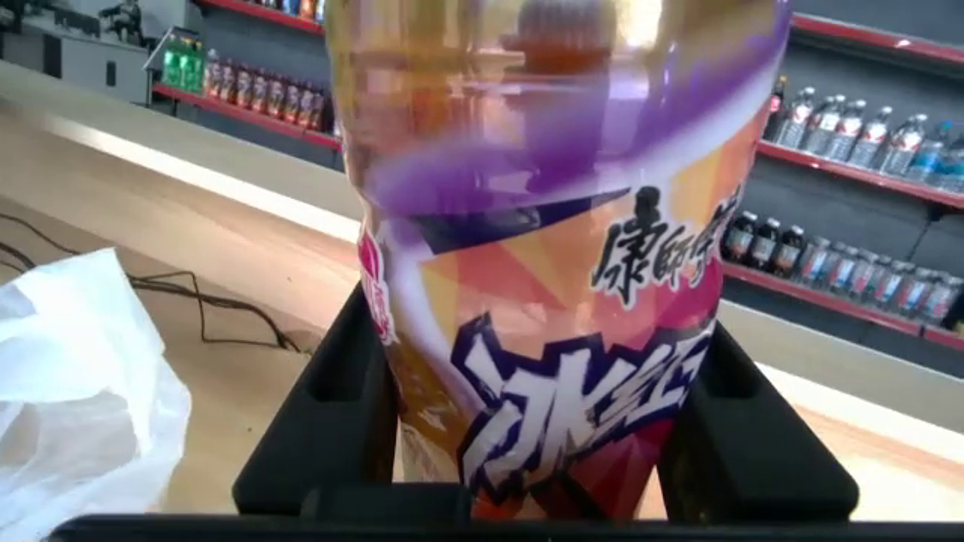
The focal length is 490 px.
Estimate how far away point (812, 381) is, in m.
0.314
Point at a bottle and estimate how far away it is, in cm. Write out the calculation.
Location: (871, 137)
Edges: (857, 166), (887, 106)
Apparent size = √((887 - 857)² + (166 - 106)²) = 67 px
Actual size ≈ 20.2 cm
Distance = focal length × actual size / apparent size = 490 × 20.2 / 67 = 147.7 cm
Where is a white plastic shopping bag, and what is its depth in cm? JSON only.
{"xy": [95, 398], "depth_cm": 23.5}
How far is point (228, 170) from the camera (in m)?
0.417
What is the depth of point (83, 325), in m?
0.240
